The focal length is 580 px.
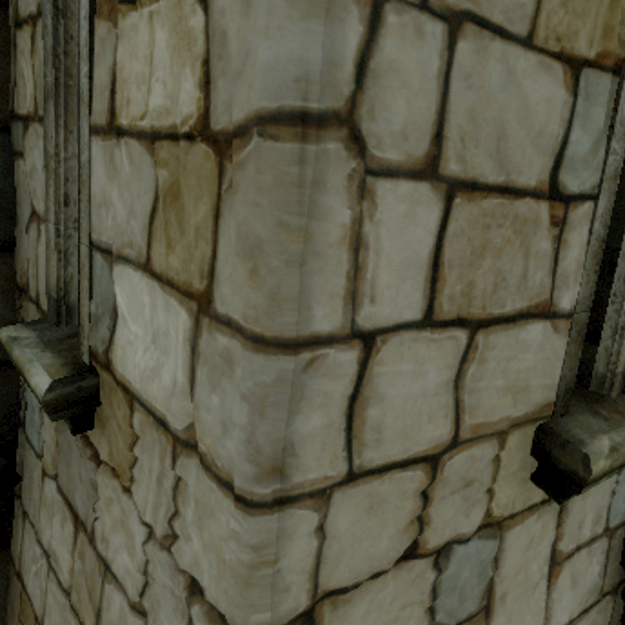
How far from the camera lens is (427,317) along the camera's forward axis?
1.01 metres

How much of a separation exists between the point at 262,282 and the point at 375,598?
0.71 meters

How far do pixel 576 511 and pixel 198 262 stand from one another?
1330 mm

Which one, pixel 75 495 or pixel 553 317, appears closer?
pixel 553 317

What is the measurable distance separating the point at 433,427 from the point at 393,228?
42 cm

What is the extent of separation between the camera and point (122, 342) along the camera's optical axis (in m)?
1.33

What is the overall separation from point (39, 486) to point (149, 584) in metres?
0.93

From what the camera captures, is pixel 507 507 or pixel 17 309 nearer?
pixel 507 507

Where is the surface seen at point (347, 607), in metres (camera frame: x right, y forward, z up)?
(0.08, 1.11, -0.56)

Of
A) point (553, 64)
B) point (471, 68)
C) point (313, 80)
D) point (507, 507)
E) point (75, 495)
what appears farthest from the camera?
point (75, 495)

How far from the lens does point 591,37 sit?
1.06 metres

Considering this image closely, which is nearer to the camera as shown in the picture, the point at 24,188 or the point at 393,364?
the point at 393,364

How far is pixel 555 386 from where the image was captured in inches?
52.4

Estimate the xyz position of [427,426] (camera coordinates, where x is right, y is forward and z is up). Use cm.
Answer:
(23, 109, -22)

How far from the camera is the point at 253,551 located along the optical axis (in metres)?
0.96

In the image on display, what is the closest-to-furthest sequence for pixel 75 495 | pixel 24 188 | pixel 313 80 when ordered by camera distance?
pixel 313 80
pixel 75 495
pixel 24 188

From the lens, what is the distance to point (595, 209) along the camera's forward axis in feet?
4.02

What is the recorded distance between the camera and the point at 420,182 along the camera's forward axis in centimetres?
92

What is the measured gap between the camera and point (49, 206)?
170cm

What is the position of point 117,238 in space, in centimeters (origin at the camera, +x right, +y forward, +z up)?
(-39, 130, 15)

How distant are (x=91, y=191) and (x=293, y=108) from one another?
79 cm

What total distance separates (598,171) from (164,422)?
1.05 metres

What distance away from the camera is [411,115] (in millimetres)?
861
